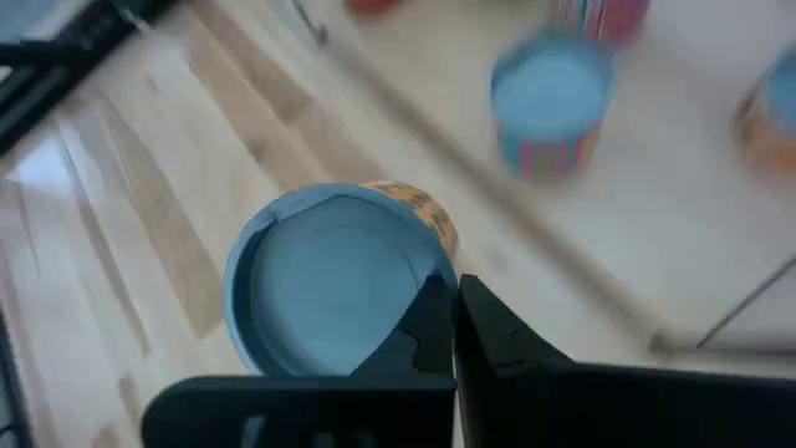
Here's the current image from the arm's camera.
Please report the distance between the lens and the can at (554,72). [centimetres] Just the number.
22.6

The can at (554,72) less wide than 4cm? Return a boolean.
False

